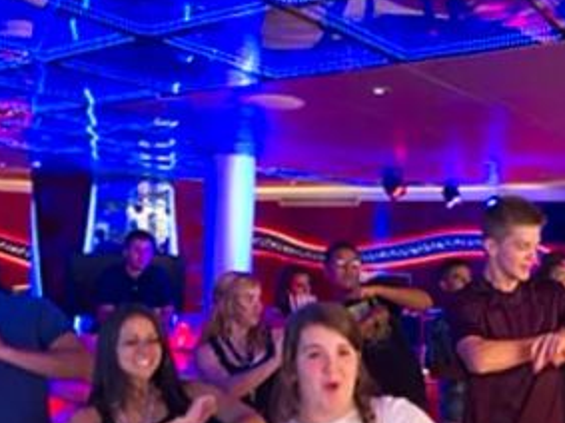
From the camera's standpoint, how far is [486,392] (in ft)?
8.32

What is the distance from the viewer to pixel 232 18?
3.20 m

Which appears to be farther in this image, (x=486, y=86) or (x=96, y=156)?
(x=96, y=156)

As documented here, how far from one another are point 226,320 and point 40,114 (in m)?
3.29

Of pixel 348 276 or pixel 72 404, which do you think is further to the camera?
pixel 72 404

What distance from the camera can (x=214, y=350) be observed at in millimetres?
3272

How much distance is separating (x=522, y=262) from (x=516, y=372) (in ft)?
1.35

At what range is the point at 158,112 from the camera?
18.1 ft

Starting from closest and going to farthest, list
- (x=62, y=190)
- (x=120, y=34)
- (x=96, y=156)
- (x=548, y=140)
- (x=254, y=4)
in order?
(x=254, y=4)
(x=120, y=34)
(x=548, y=140)
(x=96, y=156)
(x=62, y=190)

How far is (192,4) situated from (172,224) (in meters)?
8.82

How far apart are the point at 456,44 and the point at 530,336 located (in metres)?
1.51

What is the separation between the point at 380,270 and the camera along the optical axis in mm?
11925

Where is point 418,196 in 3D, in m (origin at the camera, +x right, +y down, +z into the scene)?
(2.27, -0.24, 11.57)

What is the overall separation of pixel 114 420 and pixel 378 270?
985cm

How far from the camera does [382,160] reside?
740cm

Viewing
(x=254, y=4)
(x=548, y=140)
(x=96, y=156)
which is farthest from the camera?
(x=96, y=156)

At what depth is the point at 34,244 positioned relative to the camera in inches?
436

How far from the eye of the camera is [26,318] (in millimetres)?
2736

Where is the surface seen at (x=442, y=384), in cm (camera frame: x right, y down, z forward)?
(96, 103, 408)

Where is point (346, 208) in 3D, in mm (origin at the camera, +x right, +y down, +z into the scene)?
(1171, -41, 12554)

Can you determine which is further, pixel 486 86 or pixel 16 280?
pixel 16 280

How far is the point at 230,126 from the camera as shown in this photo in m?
5.88

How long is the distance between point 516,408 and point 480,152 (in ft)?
14.1
